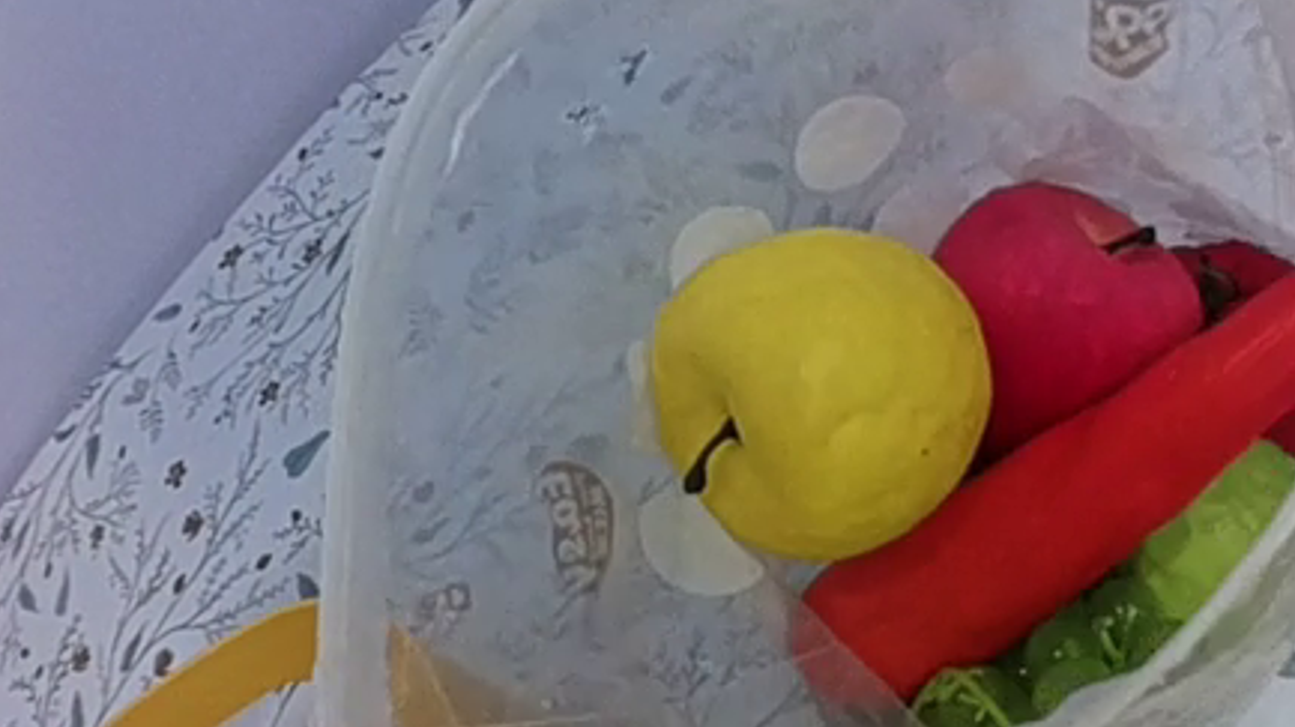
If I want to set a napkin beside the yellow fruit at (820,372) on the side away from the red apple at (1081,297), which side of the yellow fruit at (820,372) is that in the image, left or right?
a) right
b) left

b)

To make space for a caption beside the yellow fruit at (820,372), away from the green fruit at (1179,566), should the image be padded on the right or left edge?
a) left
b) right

a)

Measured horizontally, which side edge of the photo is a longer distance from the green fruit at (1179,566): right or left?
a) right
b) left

b)

